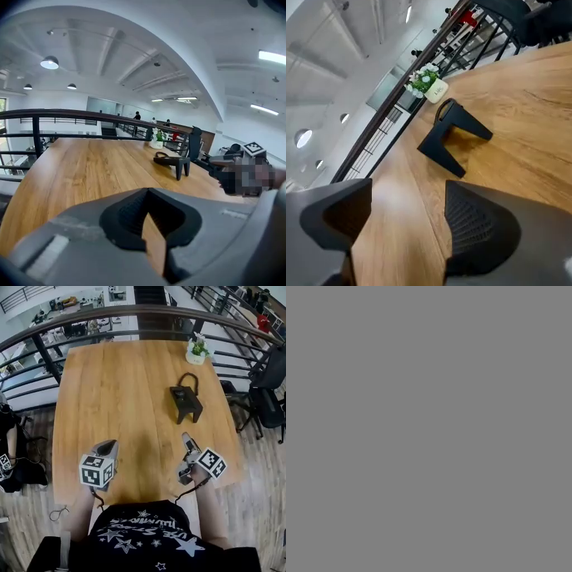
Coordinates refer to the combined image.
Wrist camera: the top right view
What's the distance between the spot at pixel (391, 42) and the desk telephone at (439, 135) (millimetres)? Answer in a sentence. The 3D distance between the spot at pixel (391, 42) and the desk telephone at (439, 135) comes to 6637 millimeters.
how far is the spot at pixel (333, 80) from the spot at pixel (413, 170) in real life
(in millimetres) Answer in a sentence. The distance of the spot at pixel (413, 170) from the spot at pixel (333, 80) is about 5827 millimeters.
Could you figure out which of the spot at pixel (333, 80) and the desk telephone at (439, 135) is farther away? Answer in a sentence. Between the desk telephone at (439, 135) and the spot at pixel (333, 80), the one that lies farther from the camera is the spot at pixel (333, 80).
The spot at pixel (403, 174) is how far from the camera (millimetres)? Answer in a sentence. The spot at pixel (403, 174) appears at a camera distance of 475 millimeters.
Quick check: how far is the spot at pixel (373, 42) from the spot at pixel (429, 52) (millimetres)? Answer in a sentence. distance from the spot at pixel (373, 42) to the spot at pixel (429, 52) is roughly 5821 millimeters
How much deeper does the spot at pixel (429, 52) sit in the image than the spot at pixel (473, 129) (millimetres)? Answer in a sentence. The additional distance from the camera to the spot at pixel (429, 52), beyond the spot at pixel (473, 129), is 567 millimeters.
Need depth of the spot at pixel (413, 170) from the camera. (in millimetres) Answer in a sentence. The range from the camera to the spot at pixel (413, 170) is 427 millimeters.
